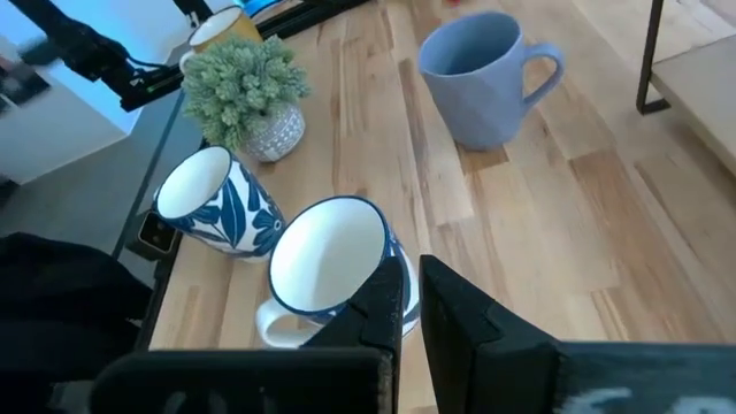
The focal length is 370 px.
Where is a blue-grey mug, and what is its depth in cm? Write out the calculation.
Position in the image: (476, 53)
Opposite edges: (432, 33), (527, 111)
Apparent span = sqrt((527 - 432)^2 + (111 - 33)^2) = 123 px
True span: about 11.3 cm
Depth = focal length * true span / apparent span = 370 * 11.3 / 123 = 34.0 cm
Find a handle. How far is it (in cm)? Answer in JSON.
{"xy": [545, 50], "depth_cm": 29.6}
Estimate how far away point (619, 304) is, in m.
0.25
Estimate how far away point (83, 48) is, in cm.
69.0
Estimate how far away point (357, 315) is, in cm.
6.8
